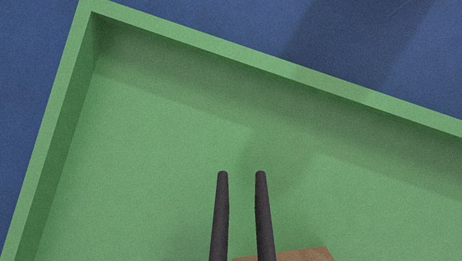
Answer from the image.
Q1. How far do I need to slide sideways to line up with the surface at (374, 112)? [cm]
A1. About 6.3 cm to the right.

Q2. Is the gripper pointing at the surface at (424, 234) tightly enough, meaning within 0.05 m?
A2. No

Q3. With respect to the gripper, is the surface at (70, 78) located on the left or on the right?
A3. I'd say left.

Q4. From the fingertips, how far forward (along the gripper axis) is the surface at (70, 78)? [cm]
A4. It's 3.8 cm.

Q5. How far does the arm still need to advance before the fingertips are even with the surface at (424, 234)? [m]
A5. Approximately 0.011 m.

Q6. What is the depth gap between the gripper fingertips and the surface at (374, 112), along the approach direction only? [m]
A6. Something like 0.037 m.

